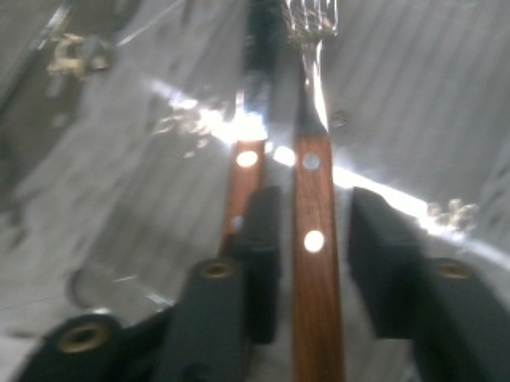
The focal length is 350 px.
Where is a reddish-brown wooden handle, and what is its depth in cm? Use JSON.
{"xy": [317, 322], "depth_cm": 8.6}
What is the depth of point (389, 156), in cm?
16.0
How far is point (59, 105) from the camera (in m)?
0.164
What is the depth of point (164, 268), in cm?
15.5
